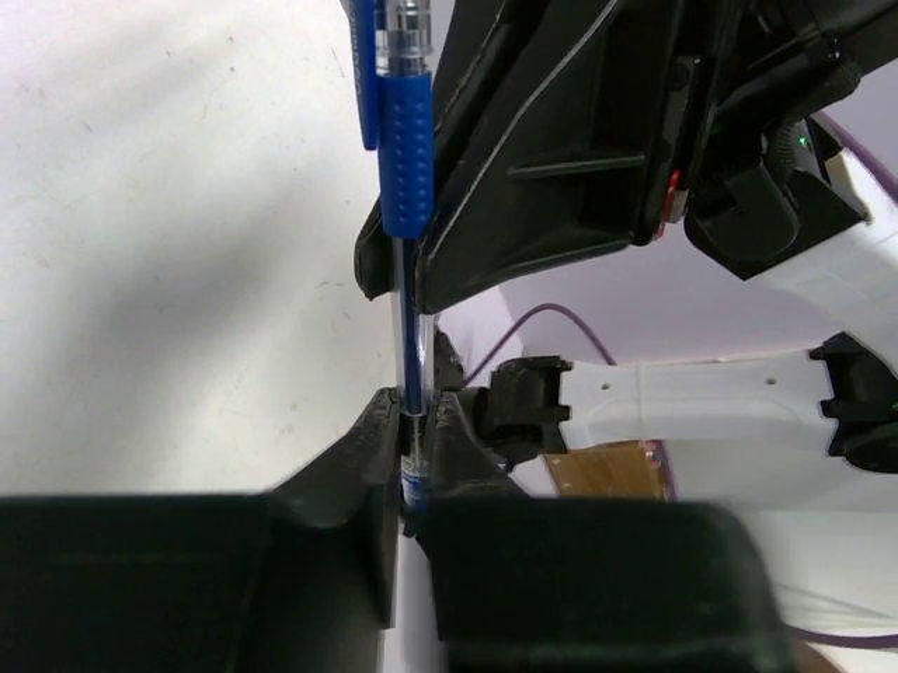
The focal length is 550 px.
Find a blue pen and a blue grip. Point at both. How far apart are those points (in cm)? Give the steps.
Blue pen: at (390, 28), depth ≈ 9.1 cm
Blue grip: at (407, 101), depth ≈ 9.6 cm
Difference in the image plane ≈ 1.0 cm
Depth difference = 9.6 - 9.1 = 0.5 cm
Straight-line distance = sqrt(difference in the image plane^2 + depth difference^2) = sqrt(1.0^2 + 0.5^2) = 1.1 cm
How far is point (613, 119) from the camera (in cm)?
14.3
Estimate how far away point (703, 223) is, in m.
0.24
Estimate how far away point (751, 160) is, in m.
0.21
